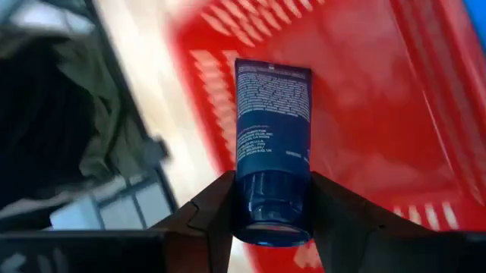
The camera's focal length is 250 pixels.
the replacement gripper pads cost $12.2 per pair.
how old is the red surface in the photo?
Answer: can't tell from the photo
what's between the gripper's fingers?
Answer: a dark blue tube-like container
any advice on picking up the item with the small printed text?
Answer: grip it gently so it doesn't get squashed
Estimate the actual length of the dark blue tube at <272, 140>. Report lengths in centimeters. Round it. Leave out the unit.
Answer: 8
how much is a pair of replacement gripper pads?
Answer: $12.2
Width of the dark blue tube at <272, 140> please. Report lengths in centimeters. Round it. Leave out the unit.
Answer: 3
